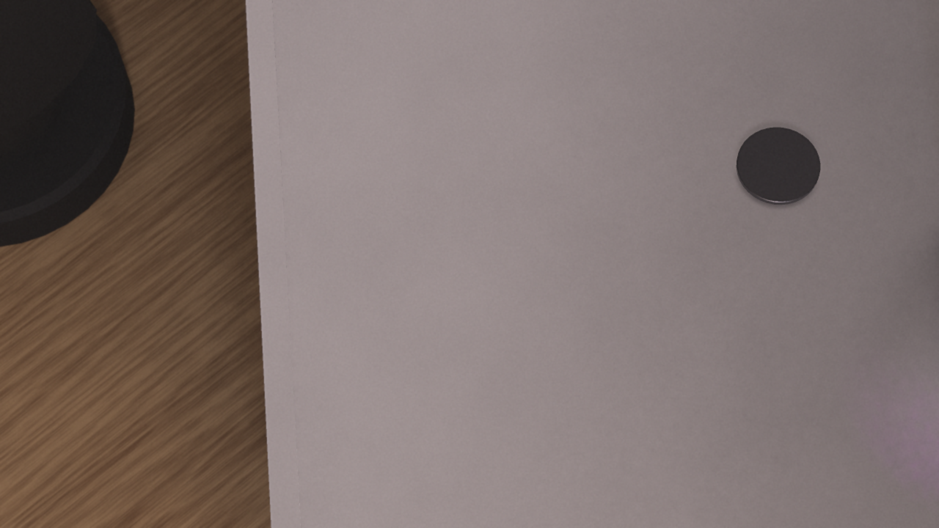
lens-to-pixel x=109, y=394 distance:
1039 mm
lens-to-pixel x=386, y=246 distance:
636 mm
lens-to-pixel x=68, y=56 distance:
972 mm
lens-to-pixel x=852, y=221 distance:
637 mm
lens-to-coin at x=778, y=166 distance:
642 mm
